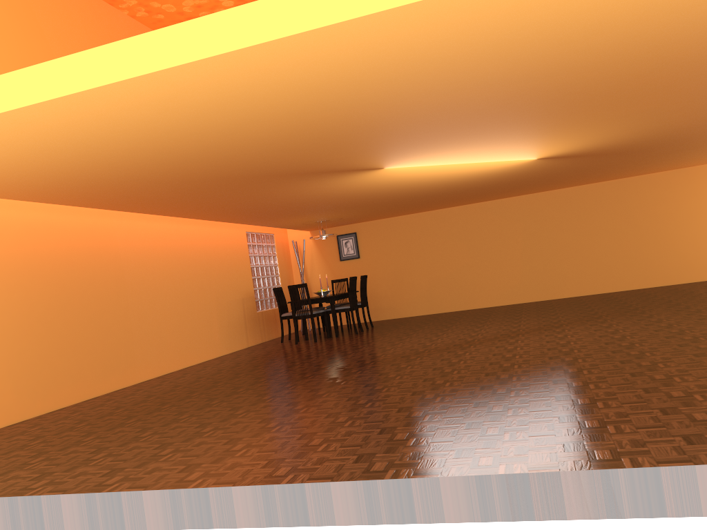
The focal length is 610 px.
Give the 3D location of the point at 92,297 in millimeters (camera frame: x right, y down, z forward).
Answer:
(-2524, 317, 5914)

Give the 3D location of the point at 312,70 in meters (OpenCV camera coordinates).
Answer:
(-0.19, -0.88, 2.77)

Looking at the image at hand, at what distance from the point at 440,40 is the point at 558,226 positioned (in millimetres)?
7611

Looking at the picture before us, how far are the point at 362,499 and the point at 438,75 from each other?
2045 millimetres

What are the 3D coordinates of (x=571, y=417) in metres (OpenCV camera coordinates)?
(0.98, 0.69, 2.75)

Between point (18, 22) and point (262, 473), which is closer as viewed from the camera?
point (262, 473)

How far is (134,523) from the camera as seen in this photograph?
2581 millimetres

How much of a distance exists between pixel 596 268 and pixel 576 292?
479 mm

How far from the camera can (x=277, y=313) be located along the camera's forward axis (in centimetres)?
1002

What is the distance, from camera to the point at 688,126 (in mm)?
5629

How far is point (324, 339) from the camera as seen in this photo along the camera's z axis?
845 cm

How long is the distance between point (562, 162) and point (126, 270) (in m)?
4.87

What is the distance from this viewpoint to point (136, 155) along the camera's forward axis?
3.83 meters

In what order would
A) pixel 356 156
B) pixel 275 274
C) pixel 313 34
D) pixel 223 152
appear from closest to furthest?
pixel 313 34, pixel 223 152, pixel 356 156, pixel 275 274

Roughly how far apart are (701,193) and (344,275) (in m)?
5.70

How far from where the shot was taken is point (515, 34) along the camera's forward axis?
2.67 metres

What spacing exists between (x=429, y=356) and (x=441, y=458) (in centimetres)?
291

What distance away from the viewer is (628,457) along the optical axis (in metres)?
2.14

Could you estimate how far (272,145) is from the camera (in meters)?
4.09

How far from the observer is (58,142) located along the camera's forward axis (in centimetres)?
332

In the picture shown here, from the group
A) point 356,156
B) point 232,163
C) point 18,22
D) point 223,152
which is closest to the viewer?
point 223,152

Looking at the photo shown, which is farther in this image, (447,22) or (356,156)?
(356,156)

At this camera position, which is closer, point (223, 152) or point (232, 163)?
point (223, 152)
